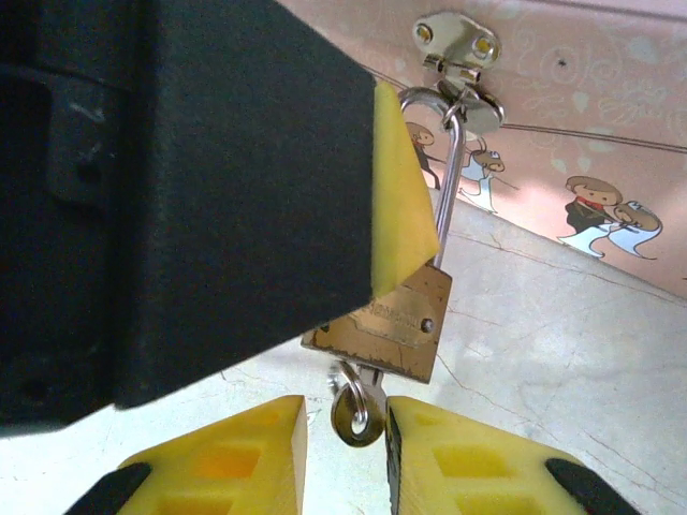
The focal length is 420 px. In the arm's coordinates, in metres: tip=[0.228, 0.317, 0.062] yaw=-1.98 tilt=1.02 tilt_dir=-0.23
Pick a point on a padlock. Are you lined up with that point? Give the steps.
Padlock: at (392, 335)
Spot straight below the gripper: (345, 418)
Offset right in the picture ≈ 0.013 m
Offset up in the picture ≈ 0.015 m
Picture right, in the arm's axes = (cos(yaw), sin(yaw)) = (cos(-1.98), sin(-1.98)) = (-0.398, -0.917)
Picture up, in the arm's axes = (-sin(yaw), cos(yaw)) = (0.917, -0.398)
Move = offset right × picture right + offset up × picture up = 0.013 × (-0.398, -0.917) + 0.015 × (0.917, -0.398) = (0.009, -0.018) m
Goal = tip + move = (0.228, 0.317) + (0.009, -0.018) = (0.237, 0.299) m
Length of the move = √(0.009² + (-0.018)²) = 0.02012 m
Lined up (within 0.02 m)? 0.02012 ≥ 0.02, so no
